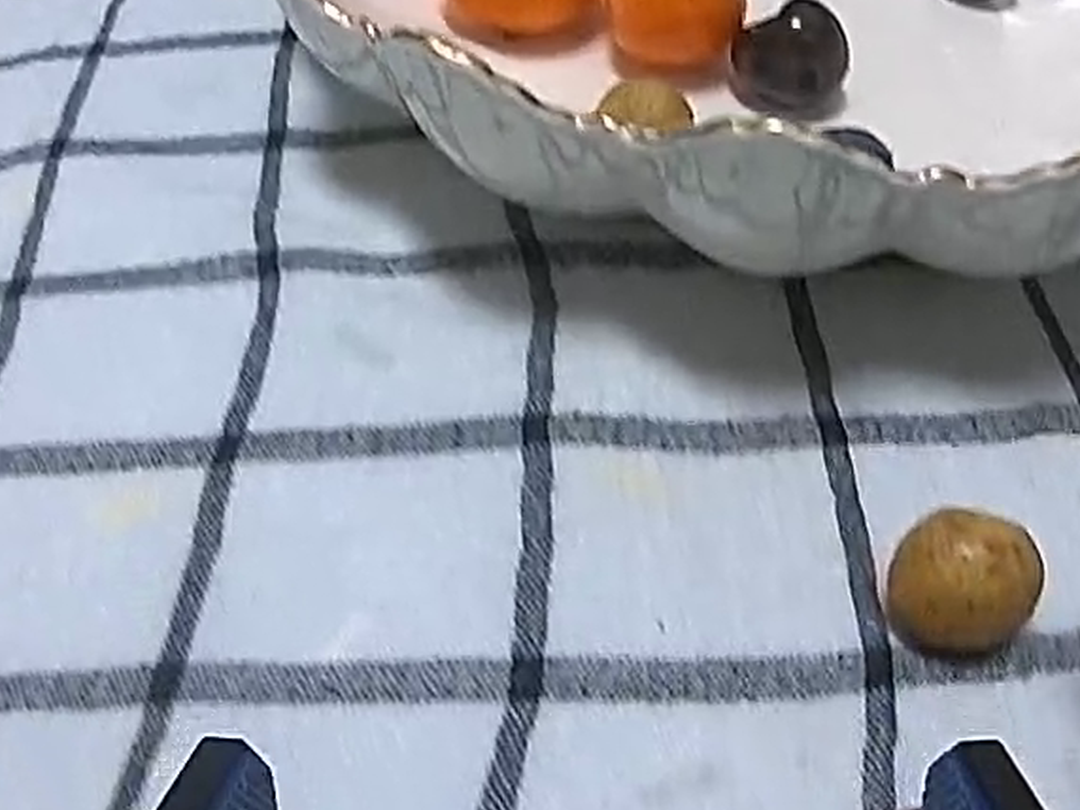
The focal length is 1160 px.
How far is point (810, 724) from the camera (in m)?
0.189
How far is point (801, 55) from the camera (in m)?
0.270
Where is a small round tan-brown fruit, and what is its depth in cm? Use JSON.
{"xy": [963, 576], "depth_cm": 18.4}
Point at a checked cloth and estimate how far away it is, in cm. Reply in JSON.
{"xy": [40, 397], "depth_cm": 23.0}
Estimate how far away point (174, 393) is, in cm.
23.2
